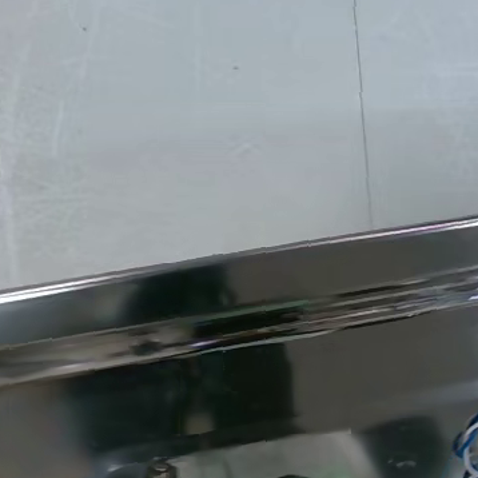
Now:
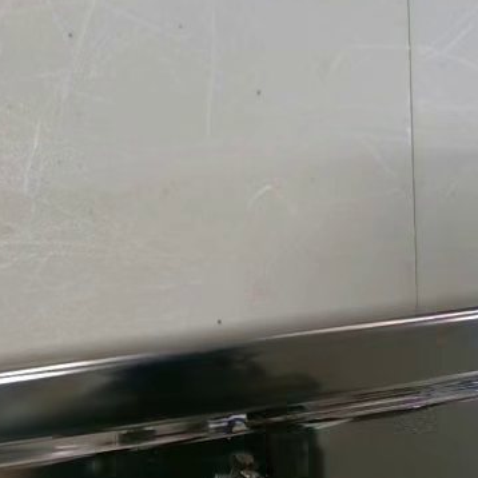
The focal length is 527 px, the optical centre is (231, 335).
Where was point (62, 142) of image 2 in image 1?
[81, 114]
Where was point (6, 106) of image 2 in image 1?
[36, 87]
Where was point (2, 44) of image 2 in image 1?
[31, 38]
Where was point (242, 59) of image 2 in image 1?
[221, 42]
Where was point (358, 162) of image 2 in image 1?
[318, 122]
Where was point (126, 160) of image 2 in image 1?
[132, 128]
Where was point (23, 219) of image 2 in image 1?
[53, 178]
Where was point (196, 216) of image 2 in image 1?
[190, 171]
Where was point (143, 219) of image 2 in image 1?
[148, 175]
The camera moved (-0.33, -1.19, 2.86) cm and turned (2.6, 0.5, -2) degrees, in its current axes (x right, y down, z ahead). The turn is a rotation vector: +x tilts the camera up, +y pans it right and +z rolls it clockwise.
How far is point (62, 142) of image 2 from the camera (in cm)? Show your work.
In image 1: (81, 114)
Lens distortion: small
Corrected for the turn = (81, 114) rotated by (-2.6, -0.5, 2) degrees = (86, 136)
Shift in x = 86 - 62 = 24 px
Pixels from centre = 86 - 231 = -145 px
Depth = (focal length * move right - pixels from centre * move ahead) / shift = (527 * (-0.33) - (-145) * 2.86) / 24 = (-173.91 - (-414.7)) / 24 = 240.79 / 24 = 10.0 cm
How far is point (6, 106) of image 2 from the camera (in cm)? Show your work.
In image 1: (36, 87)
Lens distortion: small
Corrected for the turn = (36, 87) rotated by (-2.6, -0.5, 2) degrees = (43, 108)
Shift in x = 43 - 6 = 37 px
Pixels from centre = 43 - 231 = -188 px
Depth = (focal length * move right - pixels from centre * move ahead) / shift = (527 * (-0.33) - (-188) * 2.86) / 37 = (-173.91 - (-537.68)) / 37 = 363.77 / 37 = 9.8 cm
